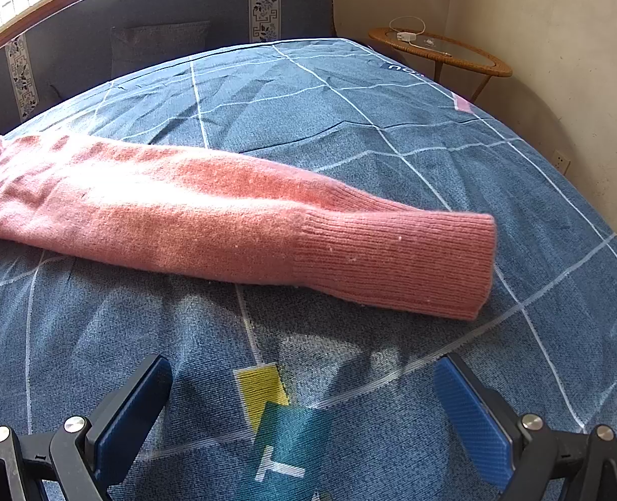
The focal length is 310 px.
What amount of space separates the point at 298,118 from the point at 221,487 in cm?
25.0

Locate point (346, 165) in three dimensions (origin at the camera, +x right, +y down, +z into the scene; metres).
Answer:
(0.025, -0.056, 0.196)

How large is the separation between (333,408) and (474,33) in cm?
168.3

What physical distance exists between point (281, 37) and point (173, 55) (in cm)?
40.3

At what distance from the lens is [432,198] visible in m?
0.178

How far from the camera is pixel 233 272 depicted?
0.426ft

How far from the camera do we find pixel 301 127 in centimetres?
23.0

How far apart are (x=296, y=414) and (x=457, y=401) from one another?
0.190 feet

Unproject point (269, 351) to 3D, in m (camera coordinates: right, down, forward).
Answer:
(-0.016, 0.040, 0.119)

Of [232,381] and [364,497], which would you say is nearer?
[364,497]

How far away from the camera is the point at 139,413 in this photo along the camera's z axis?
0.077 metres

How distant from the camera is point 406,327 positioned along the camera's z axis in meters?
0.126

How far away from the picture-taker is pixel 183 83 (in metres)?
0.313

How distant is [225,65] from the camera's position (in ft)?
1.145

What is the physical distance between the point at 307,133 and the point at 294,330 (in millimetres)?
157

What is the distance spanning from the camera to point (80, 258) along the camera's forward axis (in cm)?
14.8

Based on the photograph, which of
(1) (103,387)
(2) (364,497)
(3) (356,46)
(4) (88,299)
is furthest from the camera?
(3) (356,46)

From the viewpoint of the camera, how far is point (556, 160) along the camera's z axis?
943 millimetres

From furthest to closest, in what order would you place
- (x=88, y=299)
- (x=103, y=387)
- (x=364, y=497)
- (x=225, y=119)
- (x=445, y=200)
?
1. (x=225, y=119)
2. (x=445, y=200)
3. (x=88, y=299)
4. (x=103, y=387)
5. (x=364, y=497)

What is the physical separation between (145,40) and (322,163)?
43.10 inches

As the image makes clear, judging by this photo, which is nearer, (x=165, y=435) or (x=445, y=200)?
(x=165, y=435)

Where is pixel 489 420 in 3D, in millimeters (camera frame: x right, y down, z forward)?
(50, 46, 65)
